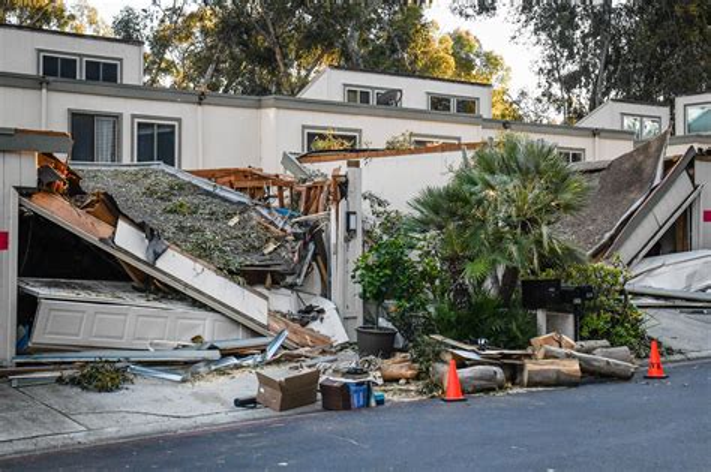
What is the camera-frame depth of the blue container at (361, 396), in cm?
1018.0
